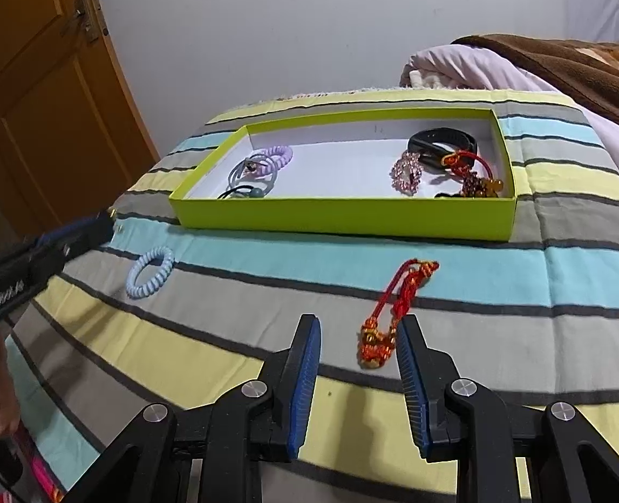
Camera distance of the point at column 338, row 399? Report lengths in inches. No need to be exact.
about 6 inches

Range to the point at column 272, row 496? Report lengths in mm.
about 122 millimetres

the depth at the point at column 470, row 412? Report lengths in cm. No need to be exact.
about 7 centimetres

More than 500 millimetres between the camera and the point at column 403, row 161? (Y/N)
N

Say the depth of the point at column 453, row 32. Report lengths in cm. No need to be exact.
about 112 centimetres

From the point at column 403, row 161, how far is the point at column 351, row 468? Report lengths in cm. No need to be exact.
about 24 centimetres

